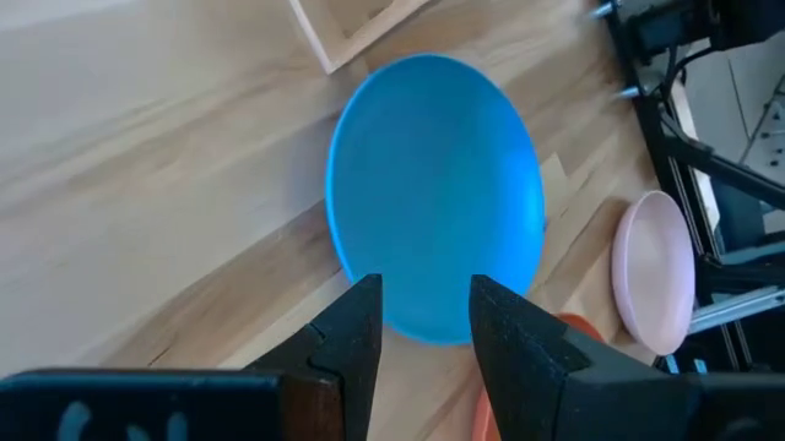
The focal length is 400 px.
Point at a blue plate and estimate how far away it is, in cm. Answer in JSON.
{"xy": [437, 201], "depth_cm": 30.1}
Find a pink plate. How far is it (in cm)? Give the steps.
Pixel: (653, 245)
Edges: (653, 191), (653, 350)
Apparent size = 350 − 191 = 159 px
Physical size ≈ 20.1 cm
Depth = focal length × physical size / apparent size = 400 × 20.1 / 159 = 50.6 cm
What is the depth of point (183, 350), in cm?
20.2
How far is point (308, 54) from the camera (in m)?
0.252
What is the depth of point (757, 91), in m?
3.896
